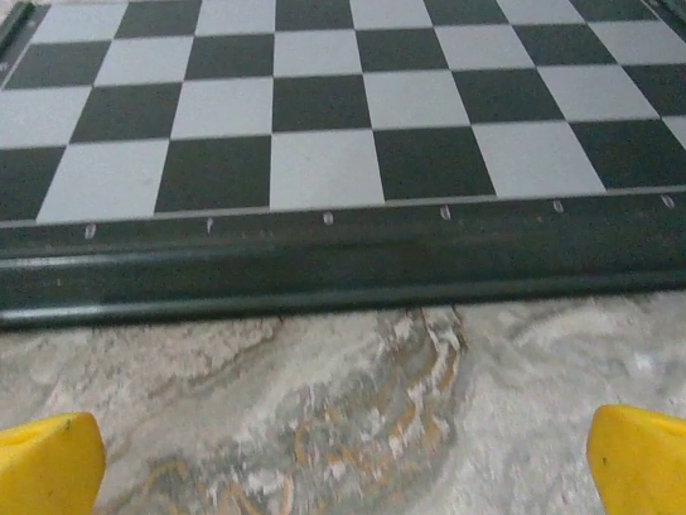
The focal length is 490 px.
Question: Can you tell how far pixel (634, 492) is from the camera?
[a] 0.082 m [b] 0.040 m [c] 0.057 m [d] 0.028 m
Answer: [a]

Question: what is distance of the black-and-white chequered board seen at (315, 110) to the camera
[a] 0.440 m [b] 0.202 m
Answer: [b]

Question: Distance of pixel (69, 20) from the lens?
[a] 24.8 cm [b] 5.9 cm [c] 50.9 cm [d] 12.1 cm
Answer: [a]

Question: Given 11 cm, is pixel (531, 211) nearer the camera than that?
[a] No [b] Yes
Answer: [a]

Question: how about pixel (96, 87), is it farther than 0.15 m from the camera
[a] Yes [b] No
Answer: [a]

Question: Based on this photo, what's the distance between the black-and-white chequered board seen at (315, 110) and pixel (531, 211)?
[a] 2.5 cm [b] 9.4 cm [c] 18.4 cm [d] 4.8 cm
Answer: [b]

